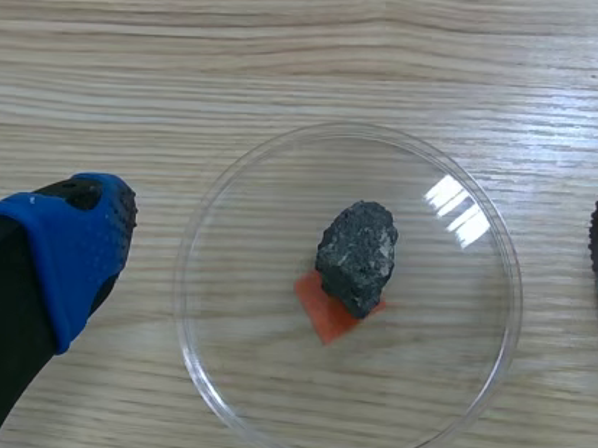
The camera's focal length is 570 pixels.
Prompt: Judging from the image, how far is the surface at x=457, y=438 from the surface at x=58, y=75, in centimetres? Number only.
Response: 16.1

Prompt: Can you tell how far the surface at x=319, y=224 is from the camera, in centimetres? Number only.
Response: 16.6

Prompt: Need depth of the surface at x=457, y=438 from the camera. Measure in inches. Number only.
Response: 6.0

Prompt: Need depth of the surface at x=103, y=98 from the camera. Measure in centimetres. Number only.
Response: 17.8

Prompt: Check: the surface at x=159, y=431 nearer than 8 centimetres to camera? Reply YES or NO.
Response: NO

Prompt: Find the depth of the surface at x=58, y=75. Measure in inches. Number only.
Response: 7.1

